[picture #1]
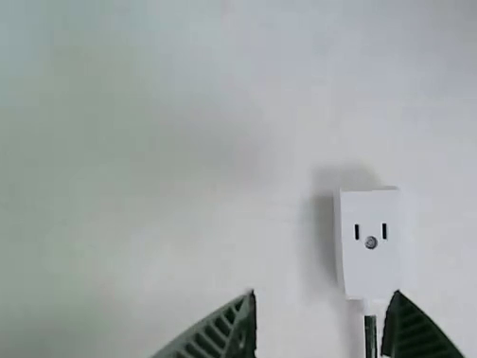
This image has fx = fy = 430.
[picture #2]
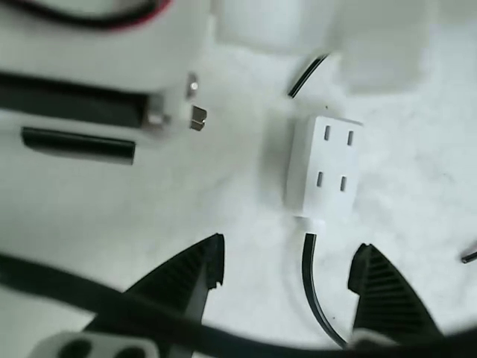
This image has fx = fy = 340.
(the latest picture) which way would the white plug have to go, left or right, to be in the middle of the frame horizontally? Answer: left
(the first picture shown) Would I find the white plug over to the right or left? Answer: right
